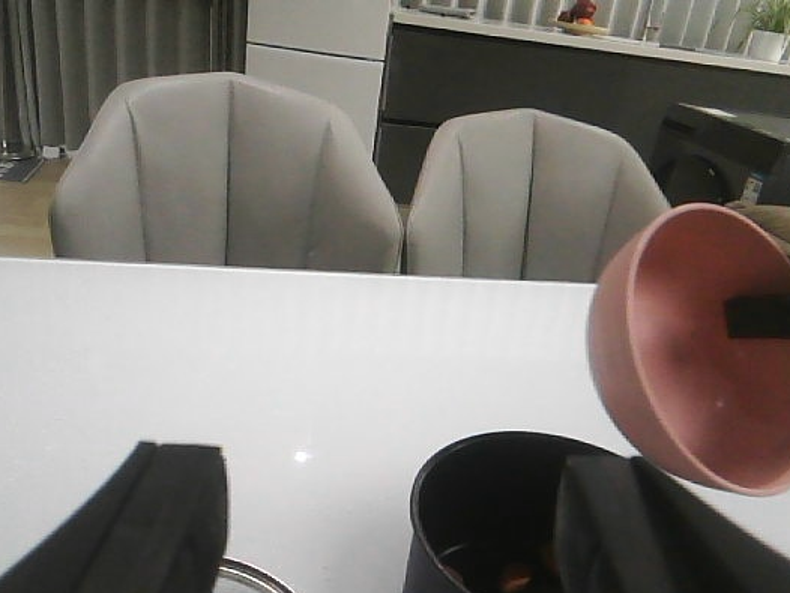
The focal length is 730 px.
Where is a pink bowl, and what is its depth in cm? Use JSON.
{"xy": [724, 412], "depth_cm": 37.6}
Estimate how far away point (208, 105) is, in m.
1.104
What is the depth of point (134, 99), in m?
1.058
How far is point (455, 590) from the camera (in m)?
0.353
